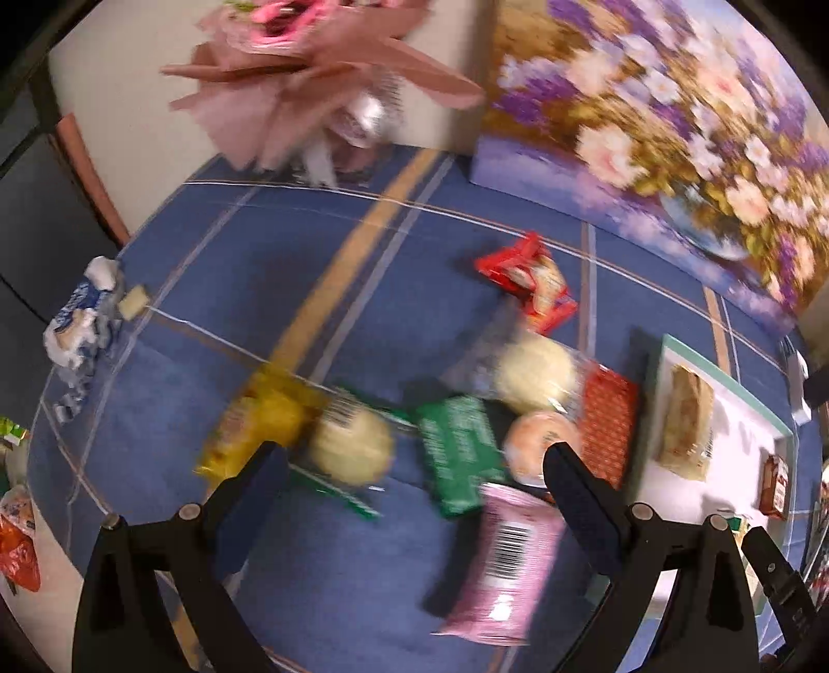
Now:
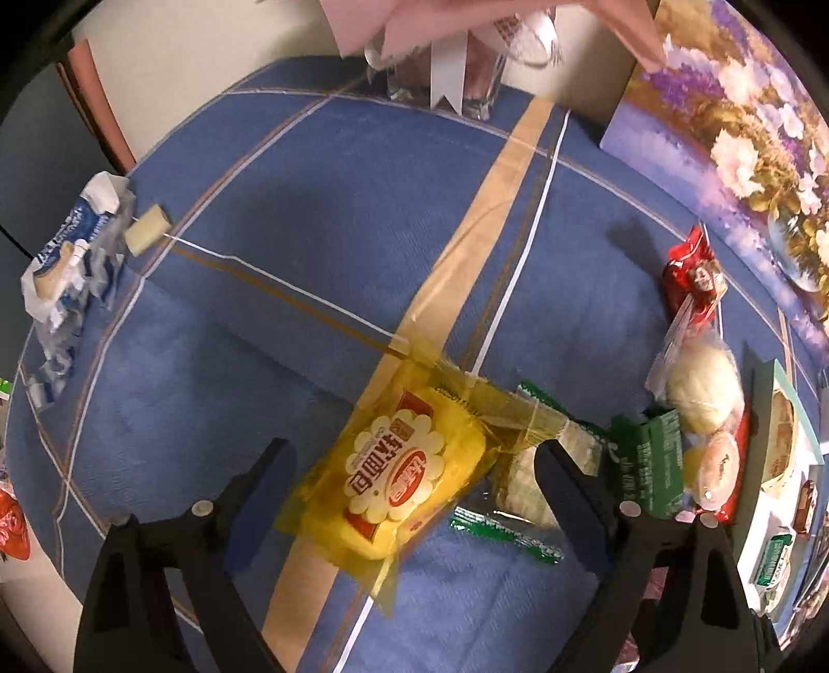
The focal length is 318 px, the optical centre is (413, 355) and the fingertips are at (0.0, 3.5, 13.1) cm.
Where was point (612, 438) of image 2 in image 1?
[411, 420]
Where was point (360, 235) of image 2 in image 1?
[254, 299]
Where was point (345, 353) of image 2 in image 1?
[238, 376]
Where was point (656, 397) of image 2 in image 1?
[460, 386]
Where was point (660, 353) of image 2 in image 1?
[470, 349]
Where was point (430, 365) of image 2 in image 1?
[279, 376]
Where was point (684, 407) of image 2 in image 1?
[503, 392]
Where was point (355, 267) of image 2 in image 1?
[248, 320]
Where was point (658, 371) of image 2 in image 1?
[467, 365]
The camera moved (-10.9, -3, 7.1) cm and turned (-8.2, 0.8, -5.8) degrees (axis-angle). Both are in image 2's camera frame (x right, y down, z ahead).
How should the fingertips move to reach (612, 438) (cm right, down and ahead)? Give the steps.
Same point in image 1: (411, 420)
Lens distortion: too large to triangulate
Depth ≈ 13.7 cm
Right of the camera ≈ 10.3 cm
Down from the camera ≈ 4.3 cm
Offset = (right, down, depth) − fingertips = (10.3, 4.3, 13.7) − (0.0, 3.5, 13.1) = (10.3, 0.8, 0.6) cm
Would the fingertips close on that exact spot? no
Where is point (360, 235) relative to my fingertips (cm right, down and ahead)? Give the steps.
Same point in image 1: (254, 299)
Lens distortion: too large to triangulate
Depth ≈ 18.2 cm
Right of the camera ≈ -3.2 cm
Down from the camera ≈ -7.3 cm
Offset = (right, down, depth) − fingertips = (-3.2, -7.3, 18.2) − (0.0, 3.5, 13.1) = (-3.2, -10.8, 5.1) cm
Would the fingertips close on that exact spot? no
